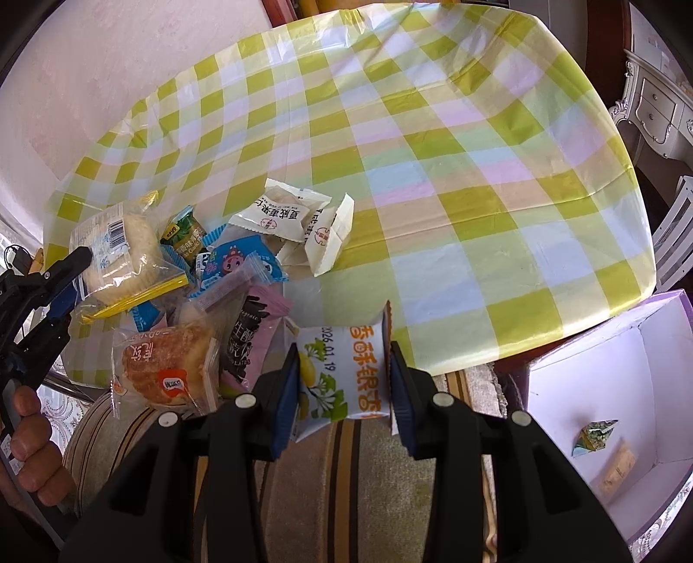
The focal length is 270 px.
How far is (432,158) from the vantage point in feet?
0.801

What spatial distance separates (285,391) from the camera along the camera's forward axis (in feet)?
0.272

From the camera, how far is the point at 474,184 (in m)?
0.216

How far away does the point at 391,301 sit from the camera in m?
0.184

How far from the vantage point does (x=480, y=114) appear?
255 mm

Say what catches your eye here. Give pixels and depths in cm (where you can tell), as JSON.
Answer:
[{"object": "white ginkgo-print packet", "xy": [341, 376], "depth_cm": 10.3}, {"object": "open white cardboard box", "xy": [607, 381]}]

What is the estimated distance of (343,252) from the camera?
0.213 metres

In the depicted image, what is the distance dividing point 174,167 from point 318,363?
0.511 metres

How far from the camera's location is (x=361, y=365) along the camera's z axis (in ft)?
0.344

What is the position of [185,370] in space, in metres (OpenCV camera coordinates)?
(-0.099, 0.053, 0.138)

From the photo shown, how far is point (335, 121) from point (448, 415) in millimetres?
375

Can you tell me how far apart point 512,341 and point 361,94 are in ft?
1.294

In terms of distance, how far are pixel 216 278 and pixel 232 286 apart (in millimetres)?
25

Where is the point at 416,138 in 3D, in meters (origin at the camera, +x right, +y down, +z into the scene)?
(0.081, -0.169, 0.266)

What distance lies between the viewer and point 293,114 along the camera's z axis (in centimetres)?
36.7

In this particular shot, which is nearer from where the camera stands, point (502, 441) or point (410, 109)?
point (502, 441)

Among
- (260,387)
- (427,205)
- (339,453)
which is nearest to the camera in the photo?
(260,387)

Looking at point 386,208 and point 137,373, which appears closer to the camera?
point 137,373
